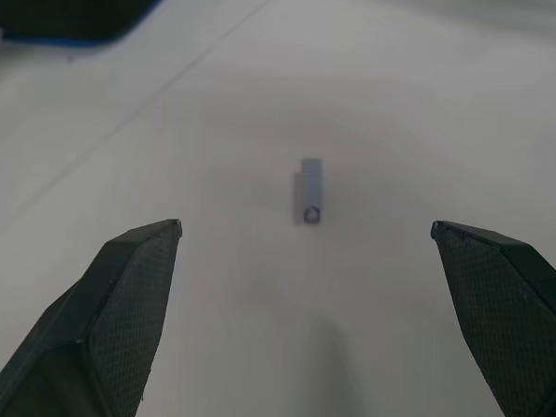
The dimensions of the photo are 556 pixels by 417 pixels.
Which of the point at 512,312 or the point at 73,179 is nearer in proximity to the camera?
the point at 512,312

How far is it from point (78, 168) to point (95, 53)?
0.117m

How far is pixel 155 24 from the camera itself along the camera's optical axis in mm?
307

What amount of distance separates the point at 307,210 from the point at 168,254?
0.319 feet

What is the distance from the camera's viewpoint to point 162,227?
89 millimetres

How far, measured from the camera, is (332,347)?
14.1cm

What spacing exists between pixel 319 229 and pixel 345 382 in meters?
0.067

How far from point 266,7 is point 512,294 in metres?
0.295

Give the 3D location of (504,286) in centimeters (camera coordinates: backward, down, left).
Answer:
(-7.2, 1.5, -4.4)

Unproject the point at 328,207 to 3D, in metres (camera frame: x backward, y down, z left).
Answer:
(-0.180, -0.001, -0.025)

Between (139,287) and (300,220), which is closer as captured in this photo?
(139,287)

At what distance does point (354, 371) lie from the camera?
0.439 feet

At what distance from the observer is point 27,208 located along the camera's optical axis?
0.711ft

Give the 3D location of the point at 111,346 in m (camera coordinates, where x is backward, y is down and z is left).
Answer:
(-0.061, 0.023, 0.028)

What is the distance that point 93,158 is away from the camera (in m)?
0.232

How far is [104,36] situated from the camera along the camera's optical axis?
0.909ft

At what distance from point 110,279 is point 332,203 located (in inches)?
5.14

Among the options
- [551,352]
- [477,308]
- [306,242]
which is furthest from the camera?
[306,242]

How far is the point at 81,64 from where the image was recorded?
0.288m

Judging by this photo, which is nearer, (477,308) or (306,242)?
(477,308)

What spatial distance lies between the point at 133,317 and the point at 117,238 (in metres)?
0.018

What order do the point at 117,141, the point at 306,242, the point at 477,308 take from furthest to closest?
the point at 117,141 → the point at 306,242 → the point at 477,308

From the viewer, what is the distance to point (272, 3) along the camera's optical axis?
0.300 m
